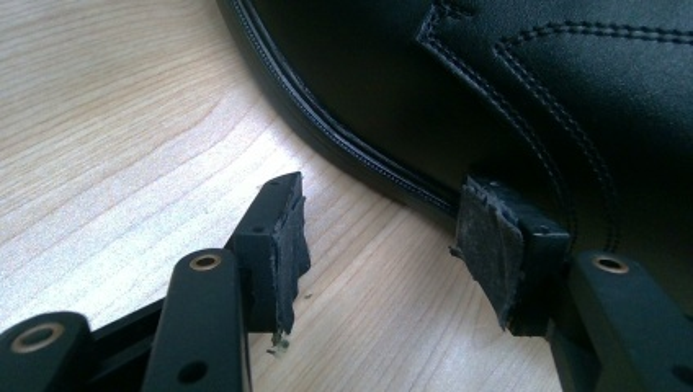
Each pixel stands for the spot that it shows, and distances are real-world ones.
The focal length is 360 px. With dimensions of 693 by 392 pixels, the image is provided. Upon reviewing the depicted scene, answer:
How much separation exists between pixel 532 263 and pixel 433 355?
0.217 ft

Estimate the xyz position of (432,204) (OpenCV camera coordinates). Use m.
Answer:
(0.028, 0.003, 0.112)

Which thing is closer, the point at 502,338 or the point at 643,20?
the point at 643,20

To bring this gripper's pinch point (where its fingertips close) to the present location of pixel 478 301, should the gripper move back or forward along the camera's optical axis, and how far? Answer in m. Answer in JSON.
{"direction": "forward", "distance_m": 0.021}

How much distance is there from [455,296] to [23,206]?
0.463ft

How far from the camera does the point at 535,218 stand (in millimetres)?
74

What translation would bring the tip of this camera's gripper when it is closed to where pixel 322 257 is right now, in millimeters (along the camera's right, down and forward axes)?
(-18, 15, 9)

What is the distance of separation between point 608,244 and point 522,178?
25 millimetres

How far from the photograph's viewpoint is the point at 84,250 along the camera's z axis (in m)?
0.102

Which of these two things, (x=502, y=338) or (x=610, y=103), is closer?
(x=610, y=103)

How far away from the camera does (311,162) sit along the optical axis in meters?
0.132

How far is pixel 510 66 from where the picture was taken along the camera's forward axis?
84 mm

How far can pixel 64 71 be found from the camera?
116 mm

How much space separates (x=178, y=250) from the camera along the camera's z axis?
0.358 ft

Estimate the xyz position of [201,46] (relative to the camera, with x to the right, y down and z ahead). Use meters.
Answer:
(-0.054, -0.057, 0.134)

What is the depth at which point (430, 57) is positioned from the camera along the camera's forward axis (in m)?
0.092

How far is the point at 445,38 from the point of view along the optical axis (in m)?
0.089

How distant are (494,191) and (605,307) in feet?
0.116

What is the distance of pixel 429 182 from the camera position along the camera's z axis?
0.371 ft

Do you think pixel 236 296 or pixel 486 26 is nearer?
pixel 236 296

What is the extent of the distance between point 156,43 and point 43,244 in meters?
0.077

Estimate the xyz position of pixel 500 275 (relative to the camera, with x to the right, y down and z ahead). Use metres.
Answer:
(0.035, 0.018, 0.080)

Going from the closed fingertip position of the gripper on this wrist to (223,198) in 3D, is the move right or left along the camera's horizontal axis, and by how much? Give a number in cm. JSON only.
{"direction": "left", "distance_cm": 5.1}

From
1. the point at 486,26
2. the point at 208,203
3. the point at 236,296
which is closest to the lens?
the point at 236,296

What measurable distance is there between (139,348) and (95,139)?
8.0 cm

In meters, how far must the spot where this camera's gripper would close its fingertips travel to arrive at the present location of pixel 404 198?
0.019

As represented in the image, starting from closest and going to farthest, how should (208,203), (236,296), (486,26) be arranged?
(236,296), (486,26), (208,203)
